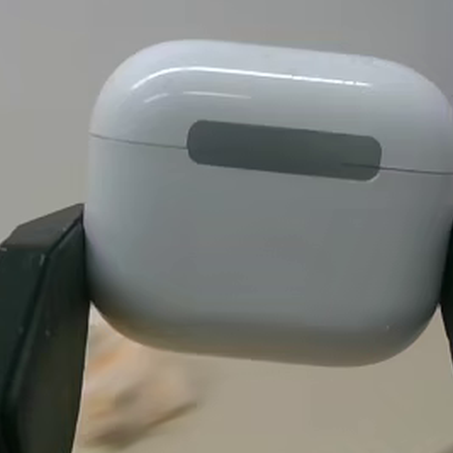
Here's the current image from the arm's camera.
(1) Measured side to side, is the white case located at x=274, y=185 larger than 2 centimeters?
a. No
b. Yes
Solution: b
